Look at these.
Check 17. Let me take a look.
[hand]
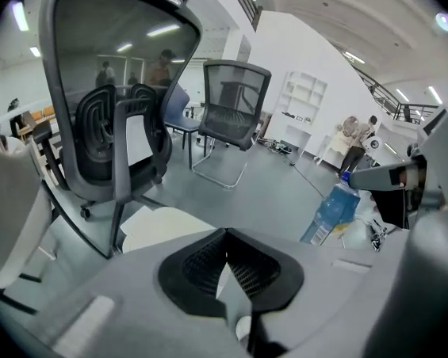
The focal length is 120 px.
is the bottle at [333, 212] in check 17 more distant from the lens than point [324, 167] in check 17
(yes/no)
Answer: no
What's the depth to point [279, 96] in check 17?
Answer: 237.0 cm
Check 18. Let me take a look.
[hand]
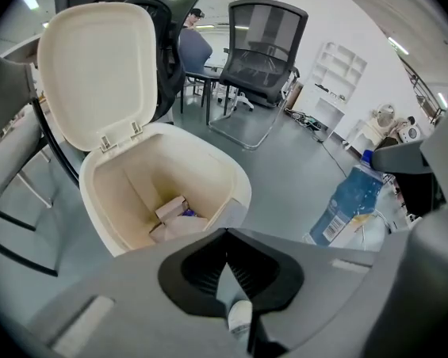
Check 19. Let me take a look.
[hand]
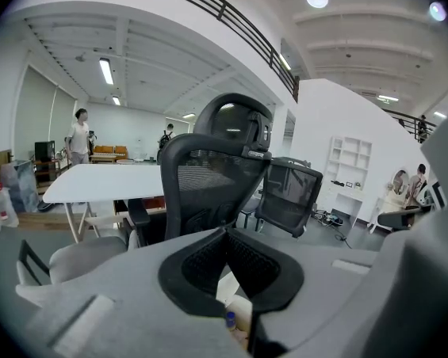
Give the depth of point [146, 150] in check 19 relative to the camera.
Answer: 453.0 cm
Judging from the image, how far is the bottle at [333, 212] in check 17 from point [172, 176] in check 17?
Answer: 113.6 cm
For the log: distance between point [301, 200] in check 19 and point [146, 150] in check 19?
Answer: 557.4 cm
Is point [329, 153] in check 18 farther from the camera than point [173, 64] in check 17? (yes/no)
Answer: yes
